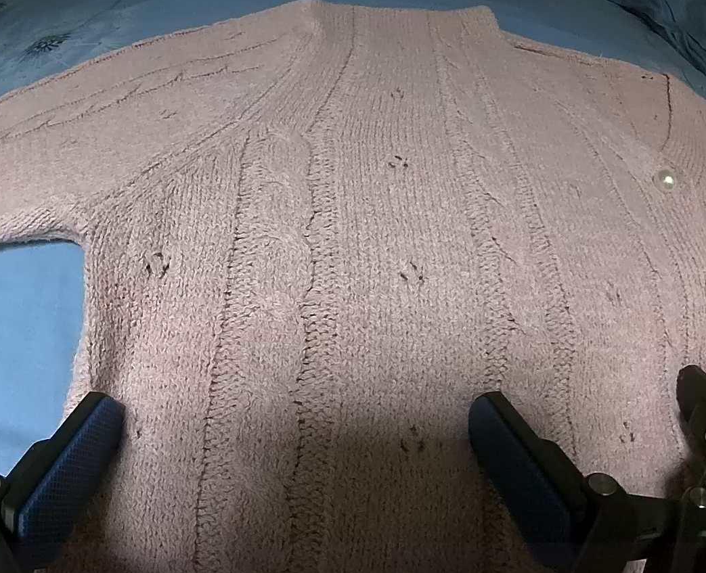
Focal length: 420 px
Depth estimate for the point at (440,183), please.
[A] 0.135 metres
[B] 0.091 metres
A
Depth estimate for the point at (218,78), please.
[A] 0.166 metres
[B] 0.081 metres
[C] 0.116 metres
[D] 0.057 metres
A
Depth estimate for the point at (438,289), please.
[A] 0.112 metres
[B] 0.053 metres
A
